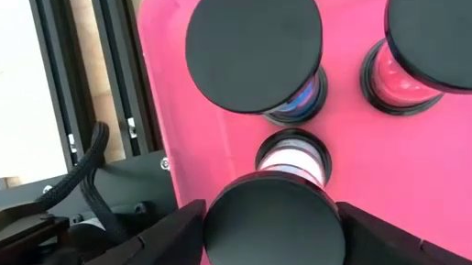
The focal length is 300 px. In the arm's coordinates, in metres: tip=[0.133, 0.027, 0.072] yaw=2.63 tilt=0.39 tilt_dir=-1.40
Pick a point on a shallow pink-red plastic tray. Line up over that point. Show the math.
Shallow pink-red plastic tray: pixel (433, 168)
Going straight down, the gripper lands at: (268, 213)
Offset right in the image: about 0.081 m
Offset up in the image: about 0.012 m
Image right, in the arm's axes = (cos(yaw), sin(yaw)) = (cos(2.63), sin(2.63)) = (-0.872, 0.490)
Image up, in the arm's axes = (-sin(yaw), cos(yaw)) = (-0.490, -0.872)
Move = offset right * image right + offset up * image up = 0.081 * (-0.872, 0.490) + 0.012 * (-0.490, -0.872) = (-0.077, 0.029) m
New position = tip + move = (0.133, 0.027) + (-0.077, 0.029) = (0.056, 0.056) m
Distance to move = sqrt((-0.077)^2 + 0.029^2) = 0.082 m
Lined up to begin with (within 0.02 m)? 0.082 >= 0.02, so no
